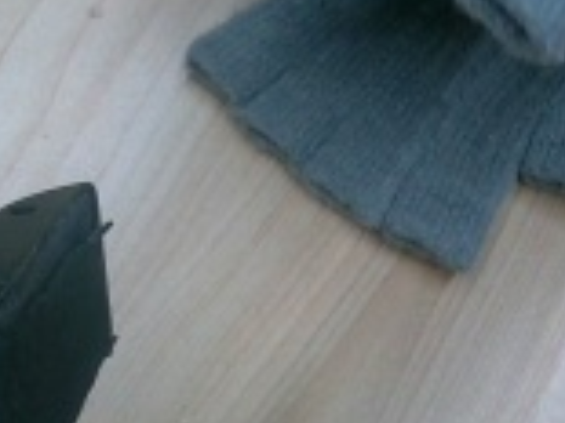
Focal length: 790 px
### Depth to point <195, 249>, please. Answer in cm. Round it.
19

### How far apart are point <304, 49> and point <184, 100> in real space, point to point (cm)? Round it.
4

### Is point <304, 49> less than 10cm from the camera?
No

